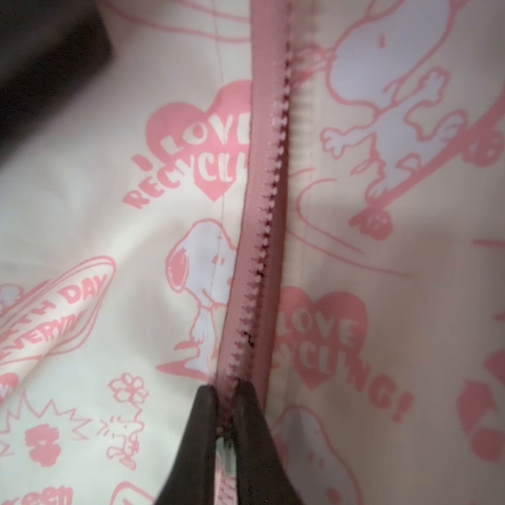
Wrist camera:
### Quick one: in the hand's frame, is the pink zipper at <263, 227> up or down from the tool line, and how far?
up: 5.1 cm

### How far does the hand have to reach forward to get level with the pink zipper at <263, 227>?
2.7 cm

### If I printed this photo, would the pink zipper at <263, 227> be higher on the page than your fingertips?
yes

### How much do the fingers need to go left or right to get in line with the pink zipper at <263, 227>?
right: 1.3 cm

